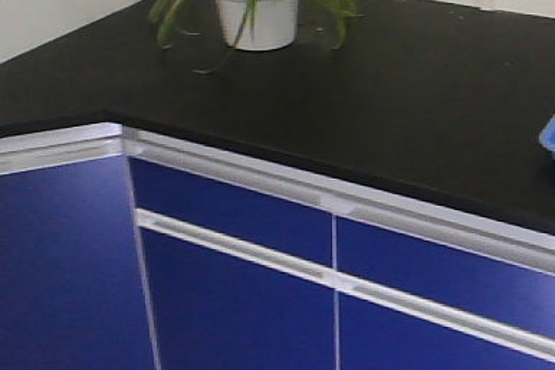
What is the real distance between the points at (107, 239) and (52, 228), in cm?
9.2
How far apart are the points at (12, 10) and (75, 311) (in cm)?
57.7
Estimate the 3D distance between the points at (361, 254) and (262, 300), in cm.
23.0
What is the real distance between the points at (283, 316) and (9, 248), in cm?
48.3
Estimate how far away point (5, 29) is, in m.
1.340
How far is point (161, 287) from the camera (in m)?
1.241
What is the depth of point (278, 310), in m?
1.145
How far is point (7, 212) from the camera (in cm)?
116.5
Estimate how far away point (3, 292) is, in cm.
121.6
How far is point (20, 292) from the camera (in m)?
1.235
